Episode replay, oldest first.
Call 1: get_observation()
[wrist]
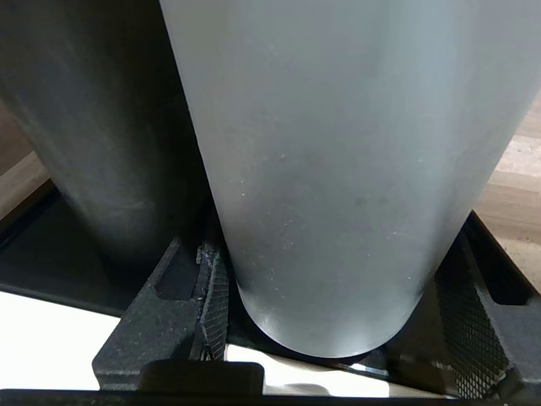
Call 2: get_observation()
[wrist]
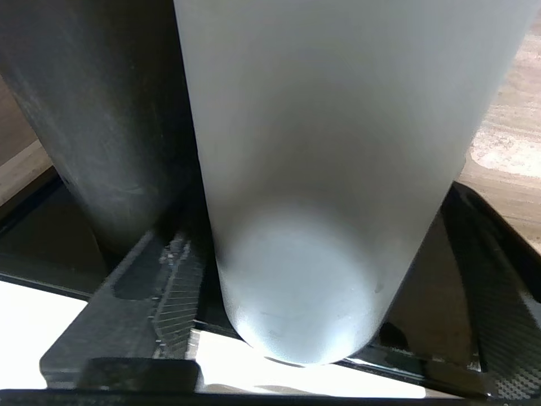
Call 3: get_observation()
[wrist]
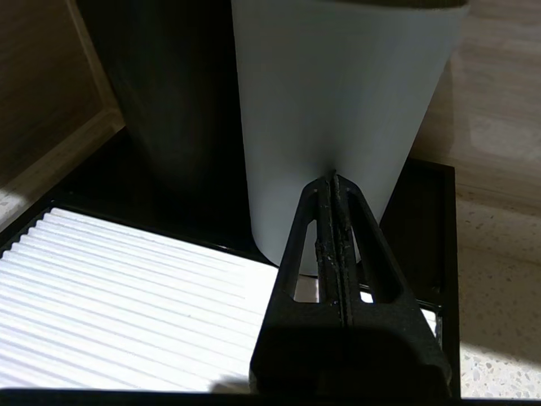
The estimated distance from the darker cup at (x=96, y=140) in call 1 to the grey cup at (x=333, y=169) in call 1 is 9 centimetres.
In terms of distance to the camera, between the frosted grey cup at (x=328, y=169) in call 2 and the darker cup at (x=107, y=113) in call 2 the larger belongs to the darker cup.
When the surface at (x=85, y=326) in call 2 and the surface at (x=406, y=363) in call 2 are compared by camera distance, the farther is the surface at (x=406, y=363) in call 2.
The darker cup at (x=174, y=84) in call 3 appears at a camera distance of 15 centimetres.
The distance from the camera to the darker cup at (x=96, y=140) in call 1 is 11 centimetres.
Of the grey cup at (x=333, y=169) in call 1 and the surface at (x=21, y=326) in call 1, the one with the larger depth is the surface at (x=21, y=326) in call 1.
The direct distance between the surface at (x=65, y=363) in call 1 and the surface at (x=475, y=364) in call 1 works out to 13 centimetres.
